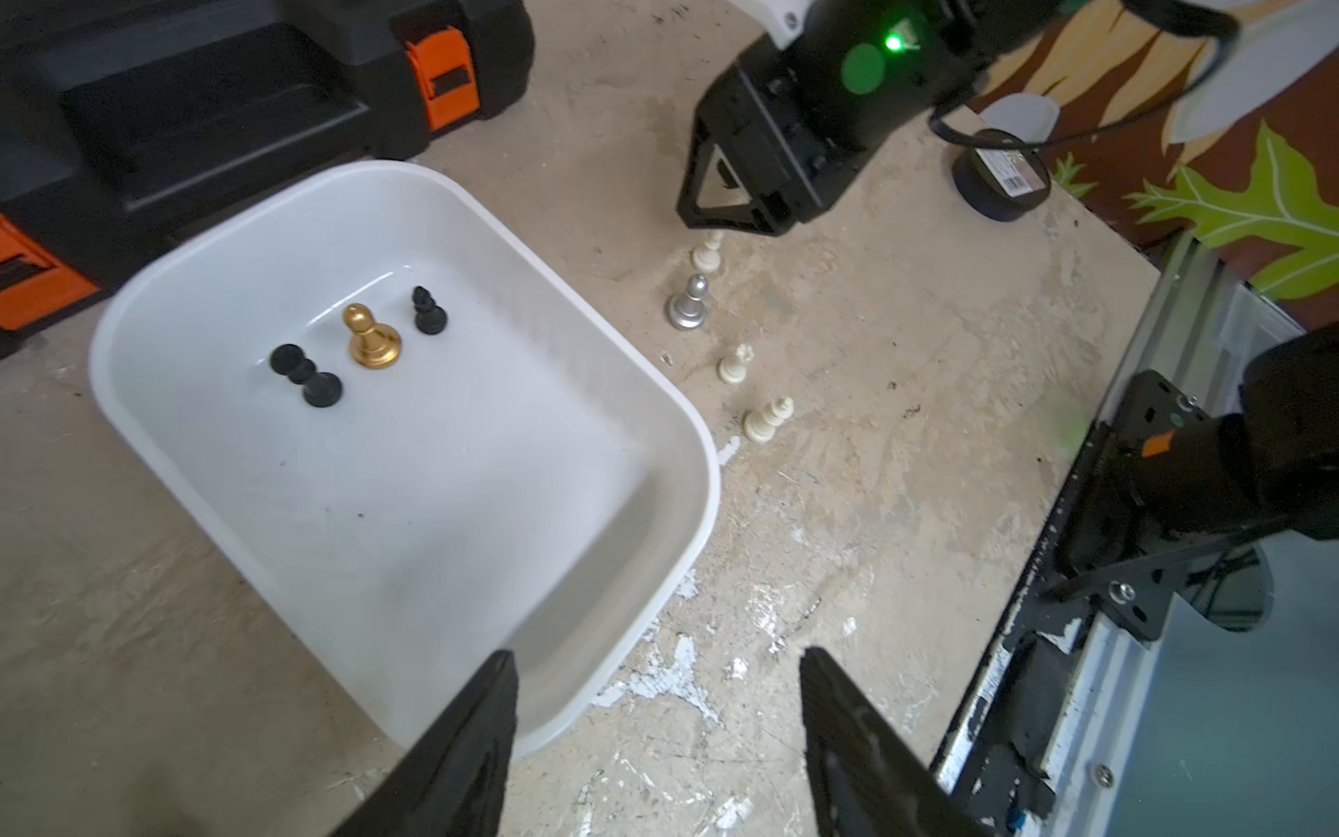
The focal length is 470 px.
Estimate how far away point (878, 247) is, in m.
0.38
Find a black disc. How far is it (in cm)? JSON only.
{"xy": [1004, 175], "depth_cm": 40.9}
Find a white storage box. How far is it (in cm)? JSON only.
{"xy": [674, 412], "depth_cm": 22.5}
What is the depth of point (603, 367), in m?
0.24
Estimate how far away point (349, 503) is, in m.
0.23
